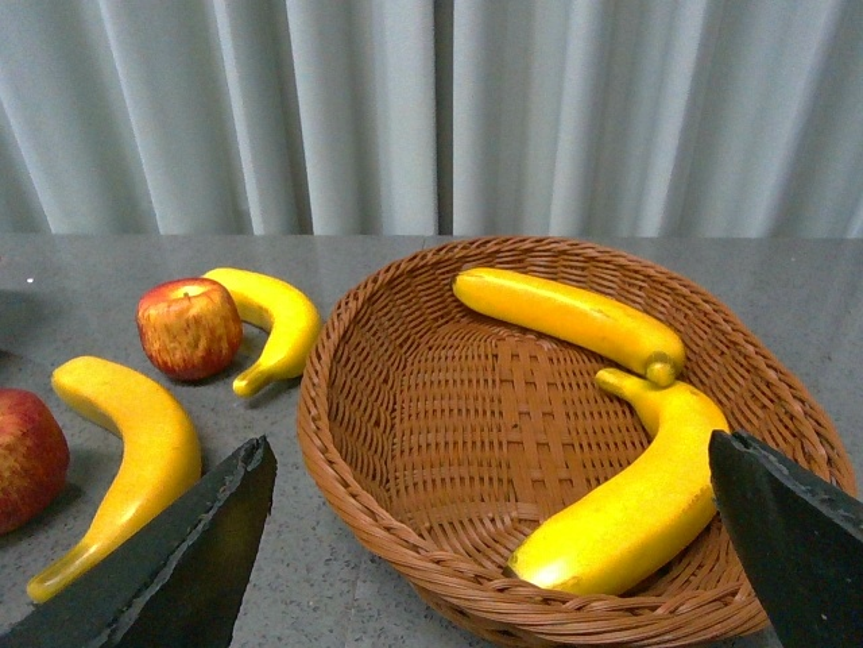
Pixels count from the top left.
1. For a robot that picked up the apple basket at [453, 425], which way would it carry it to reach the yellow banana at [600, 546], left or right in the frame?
Right.
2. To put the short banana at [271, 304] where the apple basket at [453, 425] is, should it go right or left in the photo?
Right.
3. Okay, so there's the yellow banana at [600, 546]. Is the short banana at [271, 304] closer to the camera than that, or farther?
Farther.
